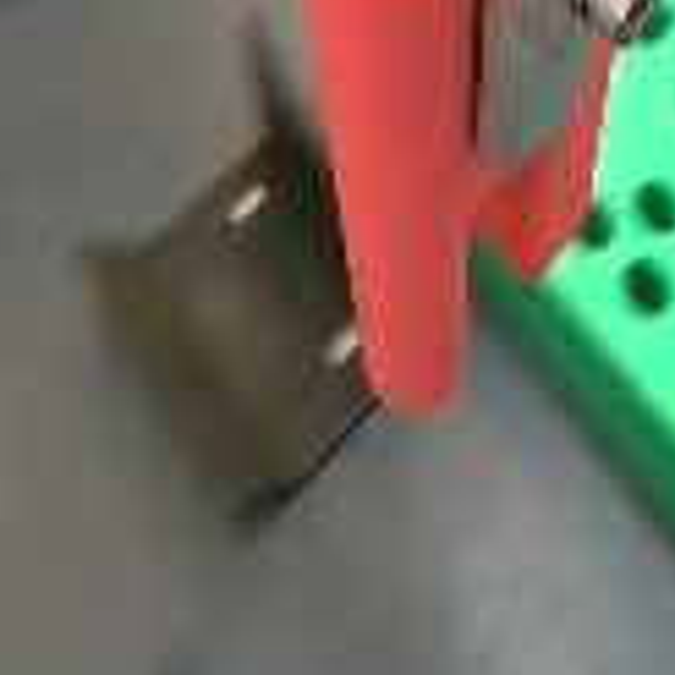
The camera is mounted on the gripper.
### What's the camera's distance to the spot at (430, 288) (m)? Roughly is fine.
0.16 m

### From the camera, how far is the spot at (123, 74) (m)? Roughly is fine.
0.47 m

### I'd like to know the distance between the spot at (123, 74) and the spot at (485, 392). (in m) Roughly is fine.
0.24 m

